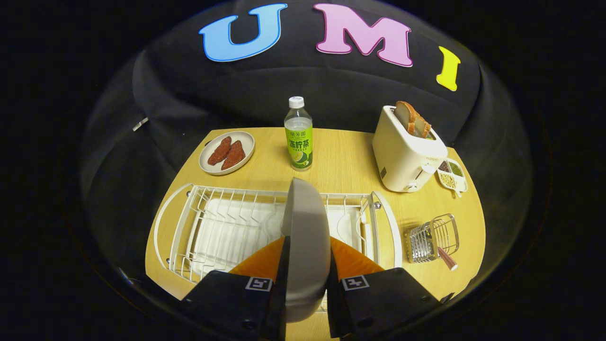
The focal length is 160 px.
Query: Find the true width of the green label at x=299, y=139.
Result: Approximately 5.5 centimetres
